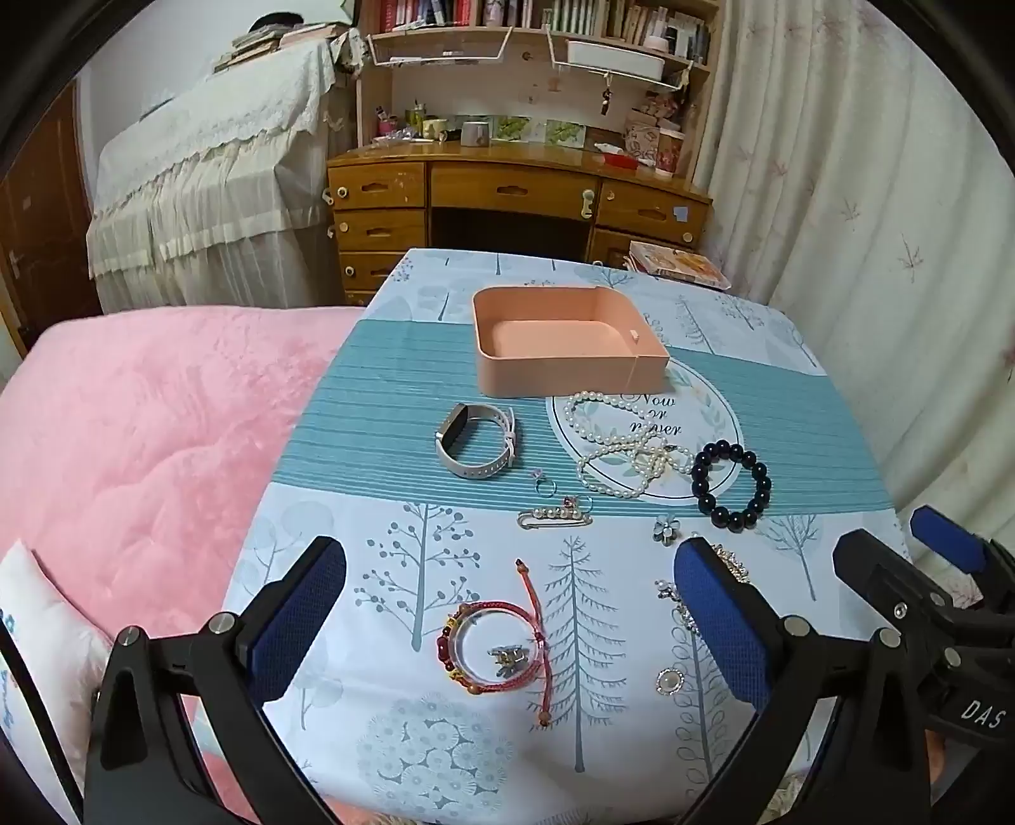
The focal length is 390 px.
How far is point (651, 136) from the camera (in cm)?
102.8
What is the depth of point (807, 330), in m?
0.583
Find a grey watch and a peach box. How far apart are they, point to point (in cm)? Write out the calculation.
Grey watch: at (463, 414), depth ≈ 31.2 cm
Peach box: at (540, 339), depth ≈ 41.4 cm
Gap in the image plane ≈ 11.2 cm
Depth gap = 41.4 - 31.2 = 10.2 cm
Straight-line distance = √(gap in the image plane² + depth gap²) = √(11.2² + 10.2²) = 15.1 cm
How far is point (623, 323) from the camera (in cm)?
41.6
